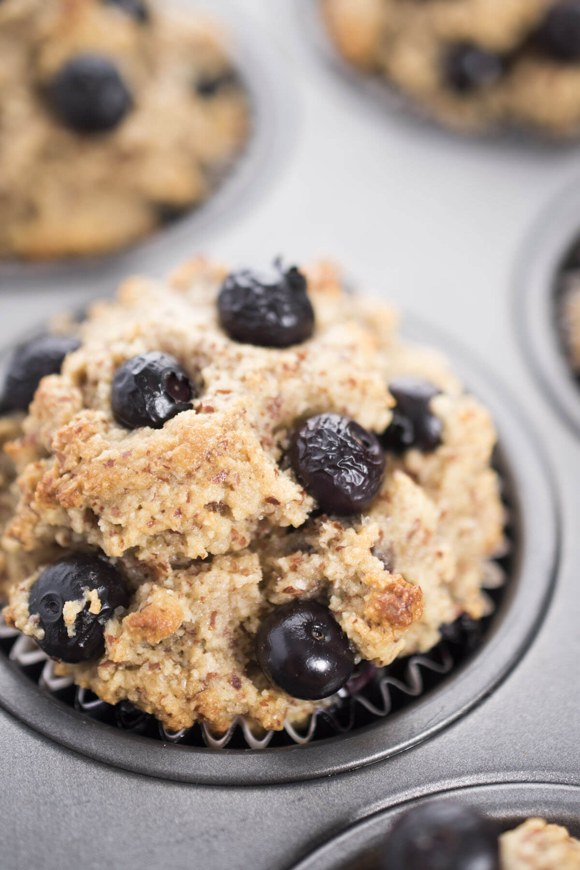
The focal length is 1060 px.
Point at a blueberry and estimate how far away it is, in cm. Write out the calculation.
Position in the image: (74, 590)
Edges: (59, 658), (91, 555)
Span in the image = sqrt((91 - 59)**2 + (658 - 555)**2) = 108 px
Real span ~ 1.3 cm
Distance from the camera = focal length * real span / span in the image = 1060 * 1.3 / 108 = 12.8 cm
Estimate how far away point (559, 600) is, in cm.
15.1
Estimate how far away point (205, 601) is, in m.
0.130
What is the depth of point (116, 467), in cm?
12.9
